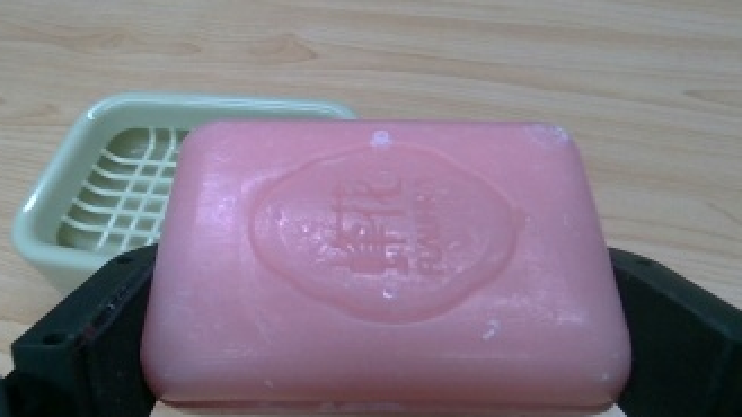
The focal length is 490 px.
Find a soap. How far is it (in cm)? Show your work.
Location: (384, 280)
Edges: (156, 269), (610, 269)
Apparent size = 610 - 156 = 454 px
Physical size ≈ 6.9 cm
Distance from the camera = focal length * physical size / apparent size = 490 * 6.9 / 454 = 7.4 cm
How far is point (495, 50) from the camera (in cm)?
24.4
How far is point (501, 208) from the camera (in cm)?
7.7
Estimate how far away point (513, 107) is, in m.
0.22
